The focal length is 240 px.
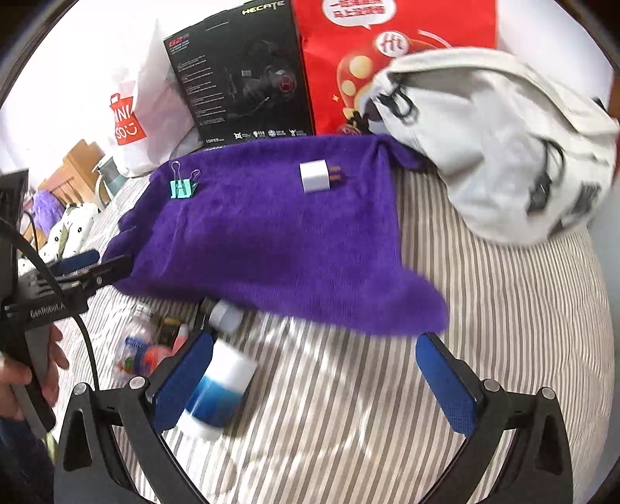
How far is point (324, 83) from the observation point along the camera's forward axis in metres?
0.229

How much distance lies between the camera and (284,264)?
0.698 ft

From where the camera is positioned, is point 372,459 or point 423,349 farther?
point 372,459

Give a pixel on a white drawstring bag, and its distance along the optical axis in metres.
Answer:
(491, 143), 0.128 metres

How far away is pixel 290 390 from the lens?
15.9 cm

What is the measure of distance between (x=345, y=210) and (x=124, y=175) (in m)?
0.496

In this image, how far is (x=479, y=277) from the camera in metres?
0.183

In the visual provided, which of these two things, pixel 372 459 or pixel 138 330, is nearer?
pixel 372 459

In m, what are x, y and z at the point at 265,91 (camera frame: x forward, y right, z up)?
(0.264, -0.069, 0.239)

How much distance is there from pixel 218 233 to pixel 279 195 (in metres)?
0.080

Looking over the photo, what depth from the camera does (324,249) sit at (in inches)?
8.46

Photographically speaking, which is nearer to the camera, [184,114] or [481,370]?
[481,370]

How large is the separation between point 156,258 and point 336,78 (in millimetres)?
303

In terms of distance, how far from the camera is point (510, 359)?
0.454 feet

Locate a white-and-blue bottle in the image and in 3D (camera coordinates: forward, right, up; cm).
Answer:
(219, 388), at (13.6, -6.4, -8.4)

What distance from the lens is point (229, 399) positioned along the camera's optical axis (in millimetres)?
137

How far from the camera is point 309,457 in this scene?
129 millimetres

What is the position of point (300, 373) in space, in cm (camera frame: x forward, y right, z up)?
(16.5, -1.1, -8.2)

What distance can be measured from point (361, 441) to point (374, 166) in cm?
26.1
